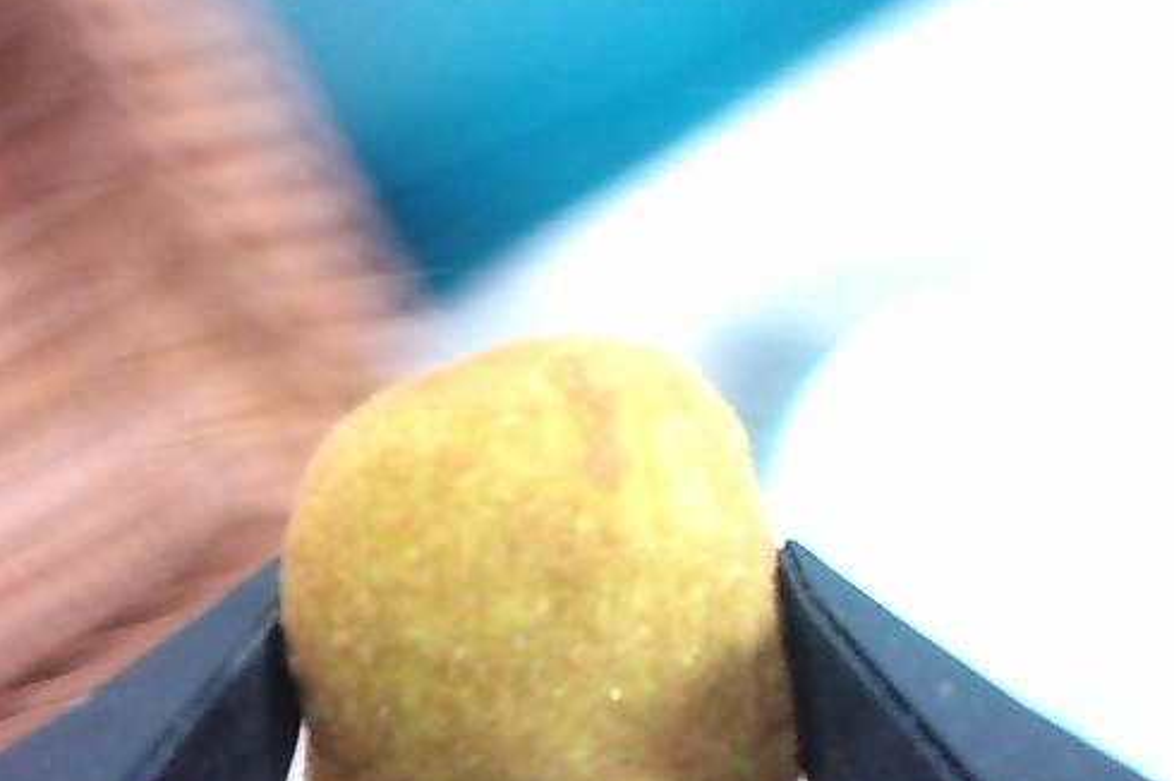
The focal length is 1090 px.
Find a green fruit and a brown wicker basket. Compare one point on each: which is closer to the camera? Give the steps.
Green fruit: at (537, 655), depth ≈ 9.6 cm
Brown wicker basket: at (75, 327), depth ≈ 25.3 cm
Compare the depths: 9.6 < 25.3
Closer: green fruit
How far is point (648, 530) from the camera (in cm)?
10.1
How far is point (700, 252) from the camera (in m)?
0.298
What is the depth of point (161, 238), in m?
0.235
